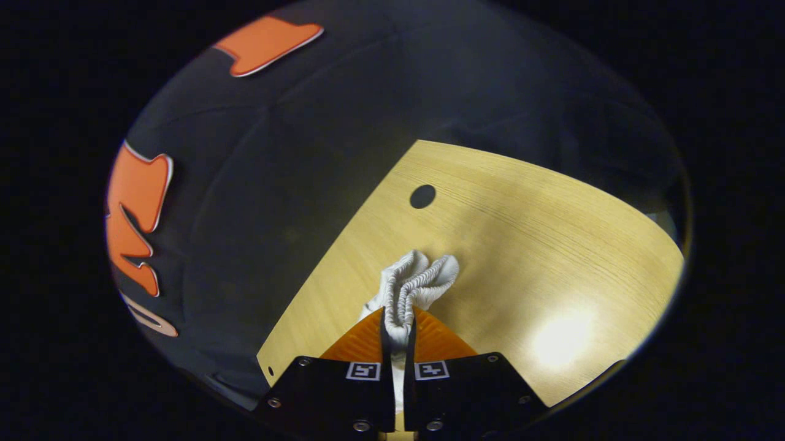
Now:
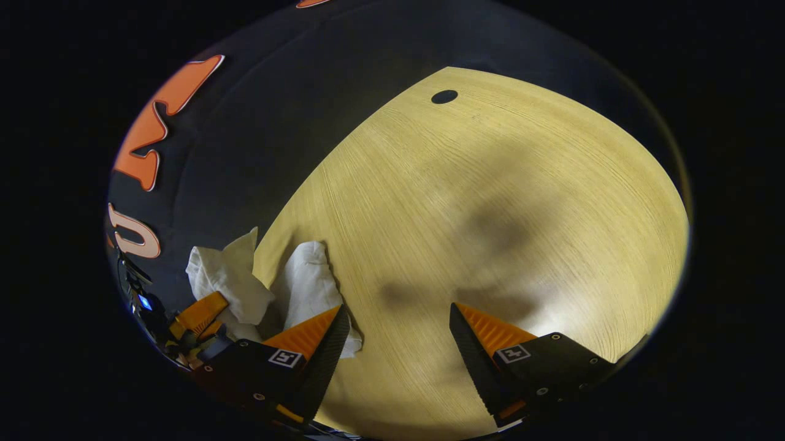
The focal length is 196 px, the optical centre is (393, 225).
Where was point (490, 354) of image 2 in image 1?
on the gripper
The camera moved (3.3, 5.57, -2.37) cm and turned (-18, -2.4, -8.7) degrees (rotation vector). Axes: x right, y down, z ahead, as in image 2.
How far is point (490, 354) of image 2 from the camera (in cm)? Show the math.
Same point in image 1: it moves with the camera, so can't triangulate
Depth by eye ~ 7.0 cm
